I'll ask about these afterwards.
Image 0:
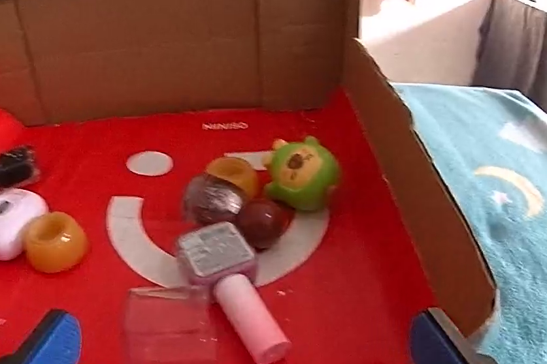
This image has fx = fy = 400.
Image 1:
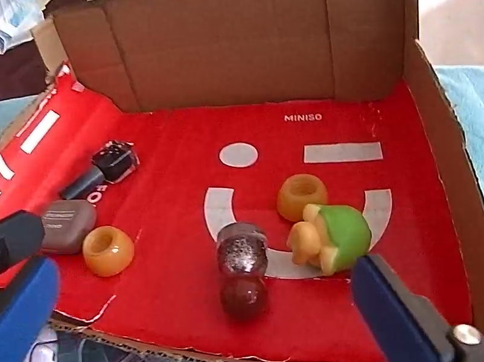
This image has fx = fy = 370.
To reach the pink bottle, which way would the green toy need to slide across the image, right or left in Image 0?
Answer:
left
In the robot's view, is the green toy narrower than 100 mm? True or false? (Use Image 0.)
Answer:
true
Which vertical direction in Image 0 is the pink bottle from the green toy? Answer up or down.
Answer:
down
